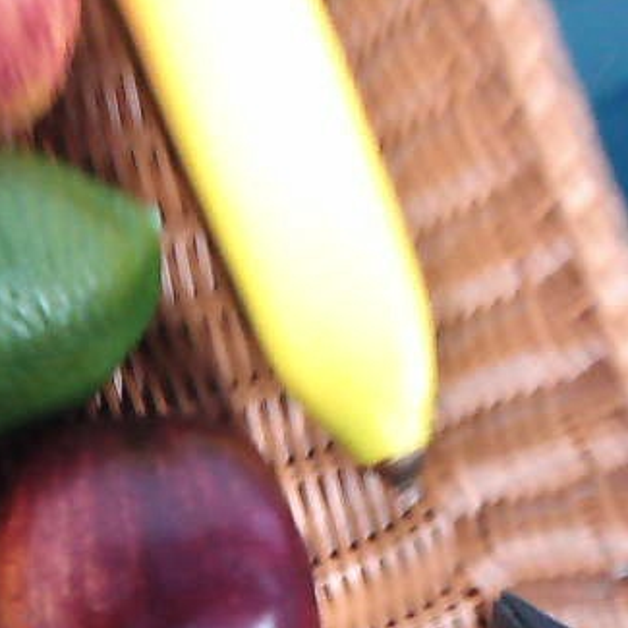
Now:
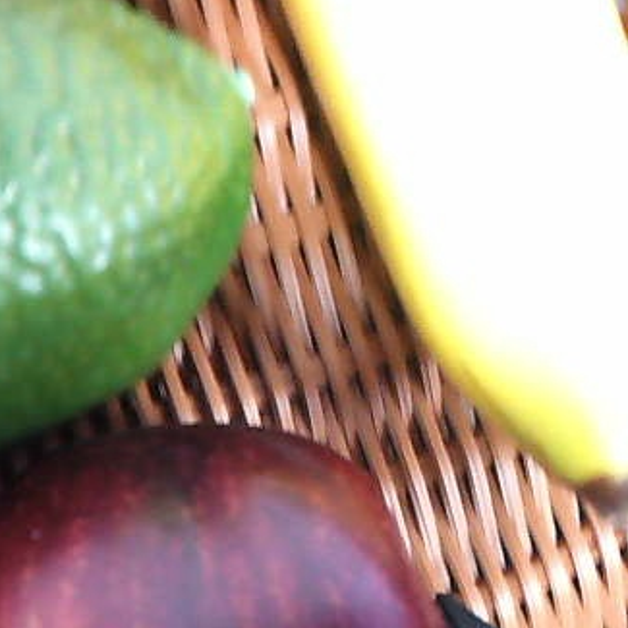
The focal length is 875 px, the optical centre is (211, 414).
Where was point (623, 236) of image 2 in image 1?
[382, 307]
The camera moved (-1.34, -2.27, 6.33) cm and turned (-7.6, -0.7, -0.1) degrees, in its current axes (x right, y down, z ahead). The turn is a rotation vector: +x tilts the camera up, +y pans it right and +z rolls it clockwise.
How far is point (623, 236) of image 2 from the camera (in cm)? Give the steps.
Match in image 1: (382, 307)
Lens distortion: small
Corrected for the turn = (382, 307) rotated by (7.6, 0.7, 0.1) degrees = (398, 186)
Shift in x = 398 - 623 = -225 px
Pixels from centre = 398 - 211 = 187 px
Depth = (focal length * move right - pixels from centre * move ahead) / shift = (875 * (-1.34) - 187 * 6.33) / (-225) = (-1172.5 - 1183.71) / (-225) = -2356.21 / (-225) = 10.5 cm
